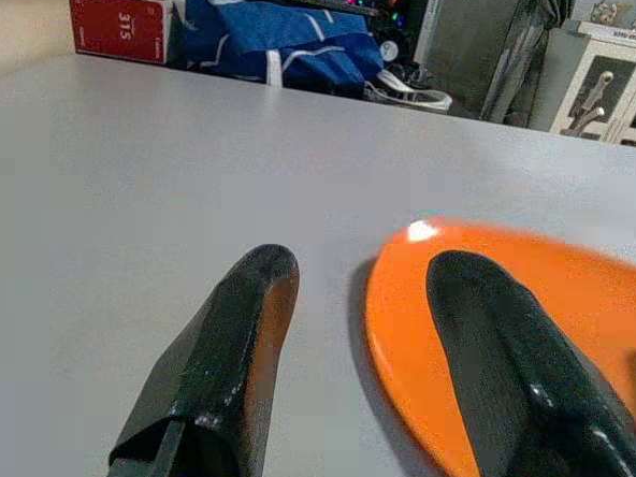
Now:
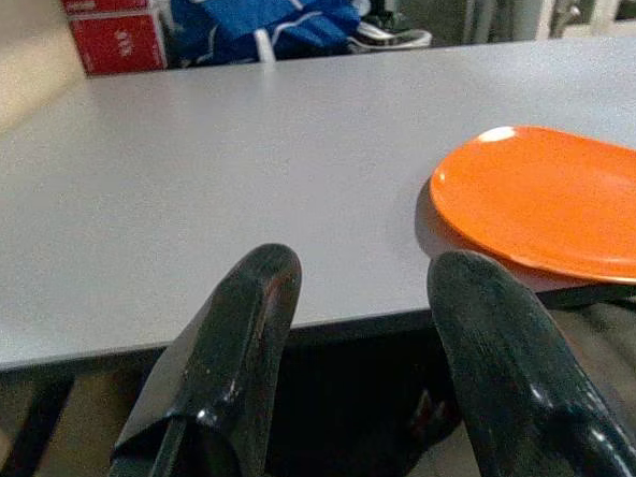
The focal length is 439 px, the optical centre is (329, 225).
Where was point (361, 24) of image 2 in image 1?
[383, 71]
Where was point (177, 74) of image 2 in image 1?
[176, 74]
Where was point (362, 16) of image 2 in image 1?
[387, 62]
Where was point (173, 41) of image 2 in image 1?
[180, 38]
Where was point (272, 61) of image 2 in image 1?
[279, 86]
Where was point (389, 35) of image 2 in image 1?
[409, 90]
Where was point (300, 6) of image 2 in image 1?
[322, 38]
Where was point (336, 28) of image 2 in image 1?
[356, 69]
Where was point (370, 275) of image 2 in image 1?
[291, 443]
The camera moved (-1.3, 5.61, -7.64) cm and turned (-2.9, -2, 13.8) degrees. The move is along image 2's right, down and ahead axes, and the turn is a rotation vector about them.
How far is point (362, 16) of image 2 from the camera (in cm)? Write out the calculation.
Match in image 1: (387, 62)
Lens distortion: small
Without the rotation = (387, 62) rotated by (2.9, 2, -13.8) degrees = (360, 24)
Parallax in y = 24 - 16 = 8 px, too small to triangulate
Estimated depth: about 112.1 cm
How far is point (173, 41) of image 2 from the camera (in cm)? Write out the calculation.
Match in image 1: (180, 38)
Lens distortion: small
Without the rotation = (180, 38) rotated by (2.9, 2, -13.8) degrees = (151, 54)
Parallax in x = 151 - 173 = -22 px
Pixels from centre = 151 - 329 = -178 px
Depth = (focal length * move right - pixels from centre * move ahead) / parallax = (439 * (-1.3) - (-178) * (-7.64)) / (-22) = (-570.7 - 1359.92) / (-22) = -1930.62 / (-22) = 87.8 cm
